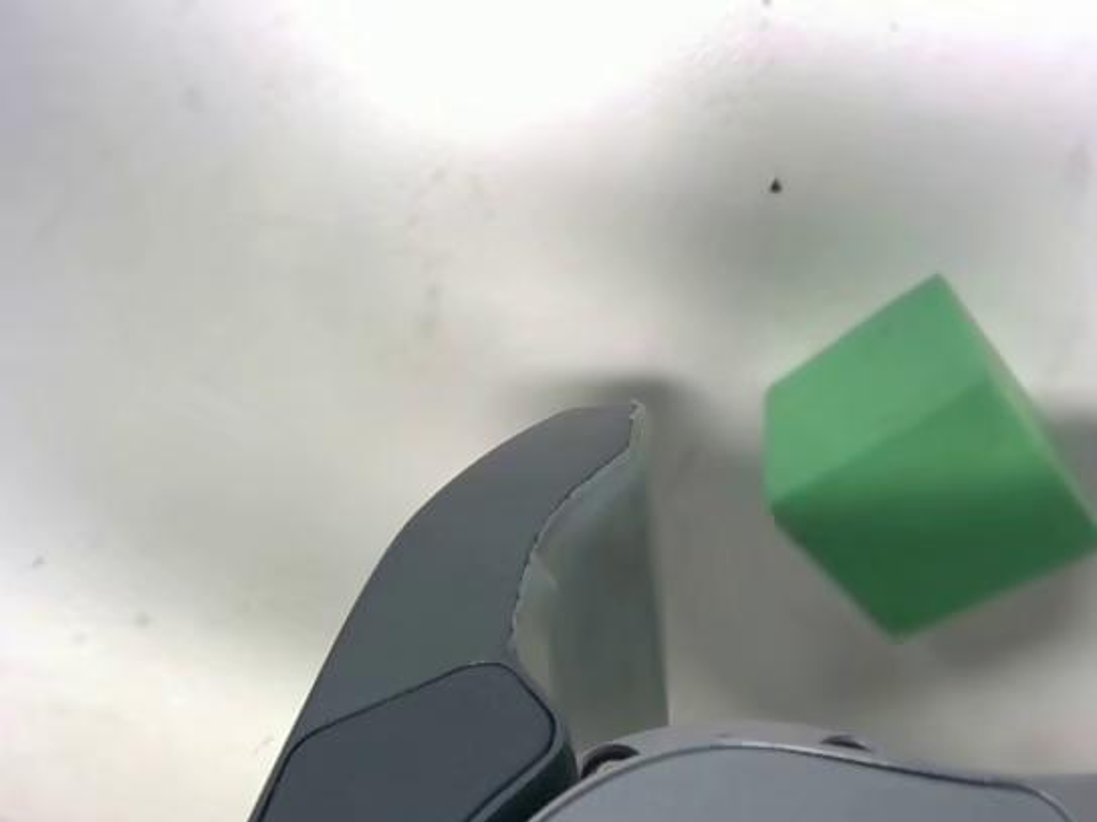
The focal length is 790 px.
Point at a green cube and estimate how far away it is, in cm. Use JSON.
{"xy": [916, 474], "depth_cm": 11.8}
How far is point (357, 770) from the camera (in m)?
0.07
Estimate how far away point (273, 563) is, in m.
0.21
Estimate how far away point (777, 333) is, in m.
0.15
